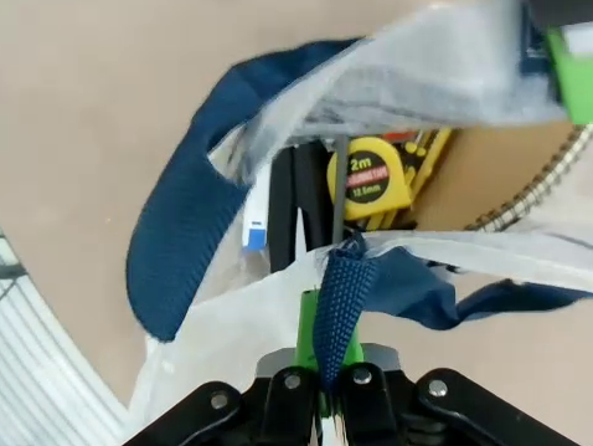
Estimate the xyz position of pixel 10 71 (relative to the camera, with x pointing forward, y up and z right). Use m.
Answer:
(0.344, 0.141, -0.273)

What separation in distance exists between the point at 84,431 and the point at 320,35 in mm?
642

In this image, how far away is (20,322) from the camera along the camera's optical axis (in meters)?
0.56

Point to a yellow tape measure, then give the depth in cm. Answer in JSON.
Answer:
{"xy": [369, 174], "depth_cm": 29.5}

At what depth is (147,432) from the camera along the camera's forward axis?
0.09 metres

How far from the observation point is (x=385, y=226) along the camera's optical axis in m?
0.30

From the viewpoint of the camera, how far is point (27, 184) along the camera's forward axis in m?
0.36

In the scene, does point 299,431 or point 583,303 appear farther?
point 583,303

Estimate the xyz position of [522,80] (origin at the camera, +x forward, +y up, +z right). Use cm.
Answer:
(10.6, 3.9, 6.1)

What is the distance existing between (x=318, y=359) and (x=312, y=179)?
0.664 ft

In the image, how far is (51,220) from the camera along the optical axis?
37.3 cm

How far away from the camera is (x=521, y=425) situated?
0.08 meters

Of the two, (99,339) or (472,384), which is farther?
(99,339)

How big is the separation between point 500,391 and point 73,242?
453 millimetres

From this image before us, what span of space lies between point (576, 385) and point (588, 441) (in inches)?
4.53

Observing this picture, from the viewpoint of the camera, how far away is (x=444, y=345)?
401 mm

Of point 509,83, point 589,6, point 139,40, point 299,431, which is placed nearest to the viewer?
point 589,6

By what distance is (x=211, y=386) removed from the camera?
101 mm
